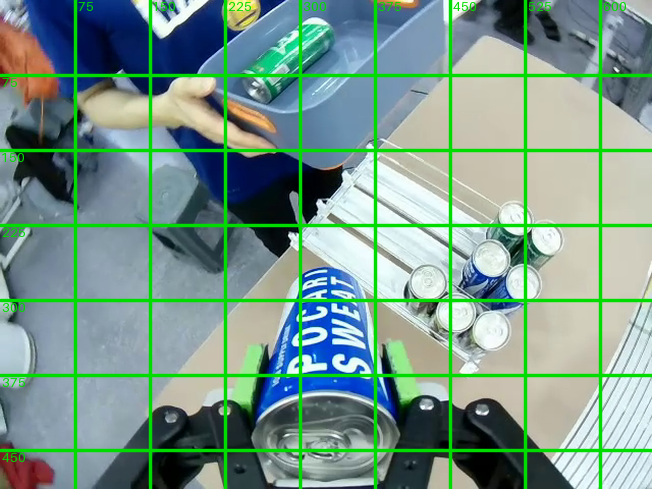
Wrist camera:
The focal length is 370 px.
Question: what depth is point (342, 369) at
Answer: 12.5 cm

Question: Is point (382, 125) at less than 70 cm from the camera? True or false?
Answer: False

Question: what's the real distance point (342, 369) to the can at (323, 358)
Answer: 0.9 cm

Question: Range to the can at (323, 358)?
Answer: 13.1 cm

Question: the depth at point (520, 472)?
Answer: 8.0 cm

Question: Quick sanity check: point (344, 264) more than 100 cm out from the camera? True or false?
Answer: False

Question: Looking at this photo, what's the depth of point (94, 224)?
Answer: 188.7 cm

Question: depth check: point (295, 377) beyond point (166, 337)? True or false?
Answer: False

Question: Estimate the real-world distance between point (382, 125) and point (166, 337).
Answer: 150.7 cm

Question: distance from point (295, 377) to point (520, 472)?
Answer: 8.1 cm

